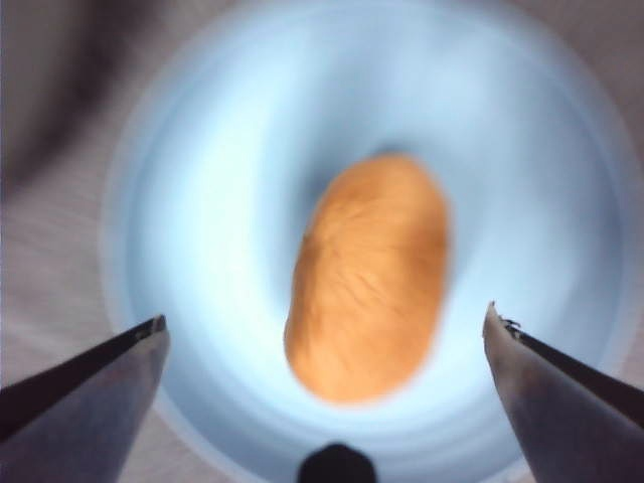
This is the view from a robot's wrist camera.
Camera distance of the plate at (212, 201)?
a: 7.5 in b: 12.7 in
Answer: a: 7.5 in
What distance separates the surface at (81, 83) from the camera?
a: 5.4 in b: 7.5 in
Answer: b: 7.5 in
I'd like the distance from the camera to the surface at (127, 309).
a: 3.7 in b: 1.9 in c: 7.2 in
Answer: c: 7.2 in
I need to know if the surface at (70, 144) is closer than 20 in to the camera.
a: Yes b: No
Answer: a: Yes
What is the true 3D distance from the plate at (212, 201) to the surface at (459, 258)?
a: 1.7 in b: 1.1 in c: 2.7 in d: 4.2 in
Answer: d: 4.2 in
